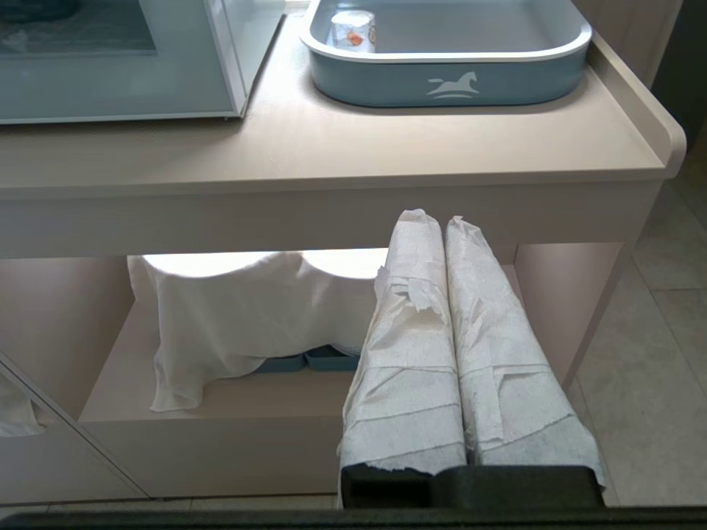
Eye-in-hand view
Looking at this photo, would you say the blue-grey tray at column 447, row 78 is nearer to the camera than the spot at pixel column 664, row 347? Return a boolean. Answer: True
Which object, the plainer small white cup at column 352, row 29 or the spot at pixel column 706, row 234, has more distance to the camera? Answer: The spot at pixel column 706, row 234
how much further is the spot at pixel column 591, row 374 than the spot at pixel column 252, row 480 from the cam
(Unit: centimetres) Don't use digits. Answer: Twenty centimetres
